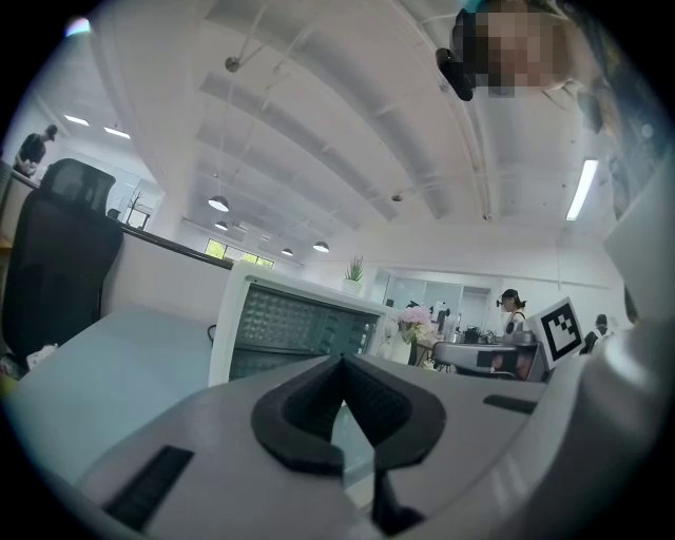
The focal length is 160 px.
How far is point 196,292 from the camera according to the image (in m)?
0.475

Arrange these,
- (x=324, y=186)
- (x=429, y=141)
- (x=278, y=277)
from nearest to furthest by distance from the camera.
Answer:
(x=278, y=277) → (x=429, y=141) → (x=324, y=186)

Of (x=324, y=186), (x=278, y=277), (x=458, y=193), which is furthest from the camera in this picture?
(x=324, y=186)

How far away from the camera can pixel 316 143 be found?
254.1cm

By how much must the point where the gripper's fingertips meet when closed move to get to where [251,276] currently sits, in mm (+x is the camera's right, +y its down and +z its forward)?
(-131, -49, 97)

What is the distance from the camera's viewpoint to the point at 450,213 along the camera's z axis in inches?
121.92

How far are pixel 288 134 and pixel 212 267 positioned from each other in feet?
10.260

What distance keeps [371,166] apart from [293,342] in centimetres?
331.5

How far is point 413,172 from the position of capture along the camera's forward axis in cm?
251.0

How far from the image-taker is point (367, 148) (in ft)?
7.727

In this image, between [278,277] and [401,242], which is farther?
[401,242]

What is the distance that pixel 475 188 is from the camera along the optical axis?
2112mm

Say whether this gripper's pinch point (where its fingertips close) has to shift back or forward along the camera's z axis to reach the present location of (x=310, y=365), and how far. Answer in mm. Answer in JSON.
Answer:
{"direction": "back", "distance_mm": 21}

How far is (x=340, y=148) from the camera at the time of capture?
2.505 m

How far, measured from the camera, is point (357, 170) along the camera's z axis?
294.3 centimetres

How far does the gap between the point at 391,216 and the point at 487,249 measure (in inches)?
96.87

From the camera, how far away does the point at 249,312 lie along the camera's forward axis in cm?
42.3

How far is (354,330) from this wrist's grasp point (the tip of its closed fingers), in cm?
34.9

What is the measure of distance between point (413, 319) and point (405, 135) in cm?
282.6

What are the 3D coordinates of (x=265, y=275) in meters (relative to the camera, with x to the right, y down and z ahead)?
(-0.106, 0.003, 0.217)

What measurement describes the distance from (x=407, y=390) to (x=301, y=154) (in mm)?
3723

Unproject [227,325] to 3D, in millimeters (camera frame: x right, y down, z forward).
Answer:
(-155, 72, 188)

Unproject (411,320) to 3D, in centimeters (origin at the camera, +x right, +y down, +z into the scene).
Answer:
(19.5, 12.6, 40.0)

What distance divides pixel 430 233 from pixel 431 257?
631 millimetres

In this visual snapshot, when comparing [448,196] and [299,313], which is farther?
[448,196]

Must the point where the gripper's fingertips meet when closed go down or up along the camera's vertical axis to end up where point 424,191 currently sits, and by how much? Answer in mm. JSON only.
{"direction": "up", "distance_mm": 1711}

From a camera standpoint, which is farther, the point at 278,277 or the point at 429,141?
the point at 429,141
